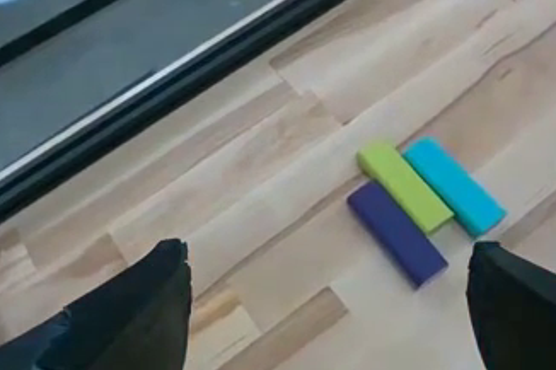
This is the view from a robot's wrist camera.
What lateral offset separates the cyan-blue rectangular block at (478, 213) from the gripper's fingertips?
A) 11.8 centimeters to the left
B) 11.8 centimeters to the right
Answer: B
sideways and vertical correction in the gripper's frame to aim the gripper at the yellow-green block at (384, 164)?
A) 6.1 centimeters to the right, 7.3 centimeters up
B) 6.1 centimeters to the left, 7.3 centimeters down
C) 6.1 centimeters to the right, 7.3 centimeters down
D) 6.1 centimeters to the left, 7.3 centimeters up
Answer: C
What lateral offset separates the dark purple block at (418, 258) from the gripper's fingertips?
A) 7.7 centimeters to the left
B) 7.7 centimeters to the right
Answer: B
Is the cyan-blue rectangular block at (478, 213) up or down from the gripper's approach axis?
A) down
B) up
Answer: A
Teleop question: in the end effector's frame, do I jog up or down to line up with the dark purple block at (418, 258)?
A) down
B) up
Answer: A
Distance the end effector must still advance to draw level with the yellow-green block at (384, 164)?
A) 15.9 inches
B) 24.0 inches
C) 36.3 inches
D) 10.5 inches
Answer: D
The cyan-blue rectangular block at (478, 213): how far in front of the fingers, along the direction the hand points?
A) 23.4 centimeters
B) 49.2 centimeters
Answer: A
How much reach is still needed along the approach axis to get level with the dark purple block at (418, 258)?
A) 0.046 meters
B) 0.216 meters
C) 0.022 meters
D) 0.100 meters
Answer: B
